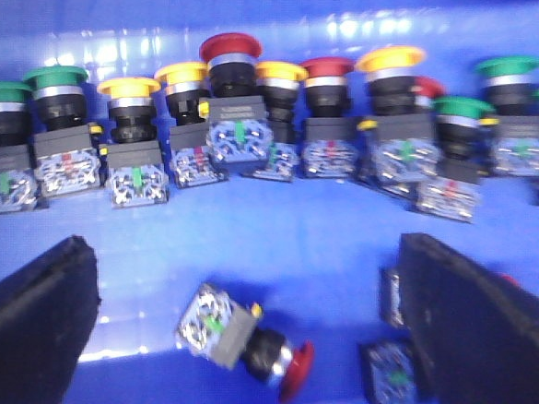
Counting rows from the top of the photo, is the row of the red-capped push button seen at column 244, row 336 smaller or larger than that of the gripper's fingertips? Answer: larger
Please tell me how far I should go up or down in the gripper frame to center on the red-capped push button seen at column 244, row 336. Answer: down: 11.1 cm
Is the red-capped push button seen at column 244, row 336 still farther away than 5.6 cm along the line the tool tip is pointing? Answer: yes
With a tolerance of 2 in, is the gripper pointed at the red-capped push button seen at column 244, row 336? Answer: no
